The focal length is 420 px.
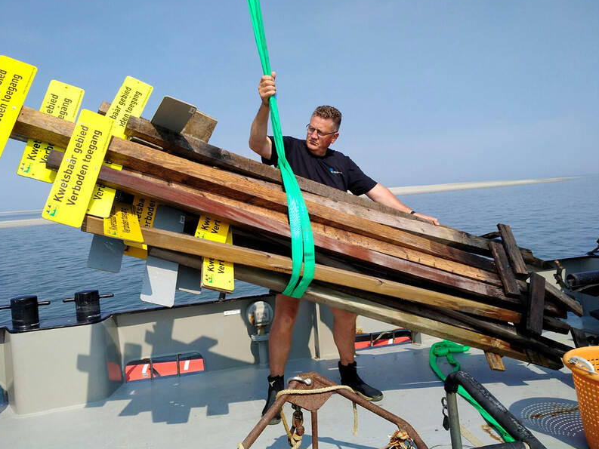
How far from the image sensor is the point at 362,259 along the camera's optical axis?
3163 mm

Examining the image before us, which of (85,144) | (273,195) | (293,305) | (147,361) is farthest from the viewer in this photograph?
(147,361)

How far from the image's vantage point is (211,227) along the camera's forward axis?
9.62ft

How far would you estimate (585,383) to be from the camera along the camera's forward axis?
9.19 ft

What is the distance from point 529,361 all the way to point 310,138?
279cm

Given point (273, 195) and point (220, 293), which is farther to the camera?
point (220, 293)

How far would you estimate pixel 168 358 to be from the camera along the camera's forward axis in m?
5.96

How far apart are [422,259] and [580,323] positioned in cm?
352

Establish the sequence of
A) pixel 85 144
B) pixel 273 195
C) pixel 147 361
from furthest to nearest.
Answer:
pixel 147 361 → pixel 273 195 → pixel 85 144

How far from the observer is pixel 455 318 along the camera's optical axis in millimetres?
3606

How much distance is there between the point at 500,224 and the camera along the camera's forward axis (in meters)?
4.04

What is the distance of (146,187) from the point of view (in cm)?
264

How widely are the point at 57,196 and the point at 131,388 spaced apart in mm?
2671

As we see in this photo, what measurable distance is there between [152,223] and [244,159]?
779 mm

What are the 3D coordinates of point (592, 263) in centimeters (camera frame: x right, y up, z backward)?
(413, -55, -603)

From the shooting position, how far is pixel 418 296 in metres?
3.29

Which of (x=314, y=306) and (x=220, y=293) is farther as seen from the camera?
(x=314, y=306)

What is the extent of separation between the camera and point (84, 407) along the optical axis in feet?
12.9

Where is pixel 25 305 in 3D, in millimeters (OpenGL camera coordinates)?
(-2548, -751, -3921)

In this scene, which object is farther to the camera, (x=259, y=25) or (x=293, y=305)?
(x=293, y=305)

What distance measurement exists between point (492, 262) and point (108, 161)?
326cm

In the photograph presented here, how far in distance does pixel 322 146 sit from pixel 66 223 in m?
2.11

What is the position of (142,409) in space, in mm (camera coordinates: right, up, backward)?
(-1438, -1693, -3872)
